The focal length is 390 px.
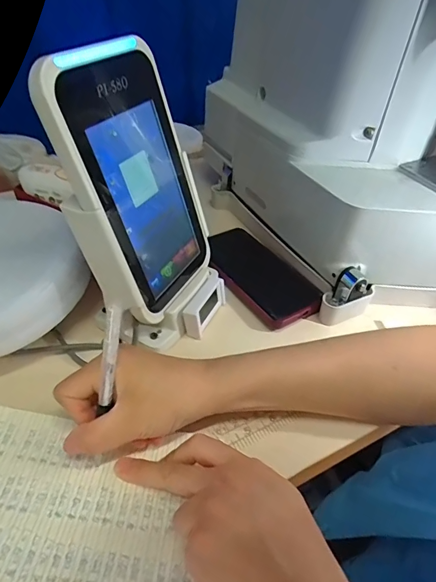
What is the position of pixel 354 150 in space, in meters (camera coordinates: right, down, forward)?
(0.145, -0.150, 0.413)

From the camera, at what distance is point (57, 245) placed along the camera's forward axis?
37.2cm

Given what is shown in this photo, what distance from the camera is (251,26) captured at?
0.54 m

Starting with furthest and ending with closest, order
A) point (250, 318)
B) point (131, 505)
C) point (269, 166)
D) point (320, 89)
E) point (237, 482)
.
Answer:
point (320, 89), point (269, 166), point (250, 318), point (131, 505), point (237, 482)

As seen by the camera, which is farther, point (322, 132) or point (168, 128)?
point (322, 132)

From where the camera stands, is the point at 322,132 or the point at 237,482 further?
the point at 322,132

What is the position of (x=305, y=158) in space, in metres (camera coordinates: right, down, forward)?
(0.095, -0.143, 0.420)

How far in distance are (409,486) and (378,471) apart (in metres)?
0.04

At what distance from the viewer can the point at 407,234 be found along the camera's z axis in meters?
0.38

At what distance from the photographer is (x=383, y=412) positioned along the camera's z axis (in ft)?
1.05

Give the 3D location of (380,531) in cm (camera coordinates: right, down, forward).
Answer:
(19.5, 28.8, 46.5)

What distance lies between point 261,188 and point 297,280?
128 millimetres

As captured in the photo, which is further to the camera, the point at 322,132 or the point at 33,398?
the point at 322,132

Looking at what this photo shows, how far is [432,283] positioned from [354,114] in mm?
282

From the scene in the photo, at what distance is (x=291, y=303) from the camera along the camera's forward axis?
469 millimetres

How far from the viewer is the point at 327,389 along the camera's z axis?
308 millimetres

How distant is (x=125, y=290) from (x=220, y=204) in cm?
28.8

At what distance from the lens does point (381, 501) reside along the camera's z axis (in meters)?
0.49

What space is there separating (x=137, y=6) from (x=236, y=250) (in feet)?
3.21

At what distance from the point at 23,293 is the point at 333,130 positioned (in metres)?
0.50

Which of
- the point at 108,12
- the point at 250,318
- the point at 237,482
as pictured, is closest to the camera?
the point at 237,482

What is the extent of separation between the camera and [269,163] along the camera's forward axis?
465 millimetres

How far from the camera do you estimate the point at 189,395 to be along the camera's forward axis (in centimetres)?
28.0
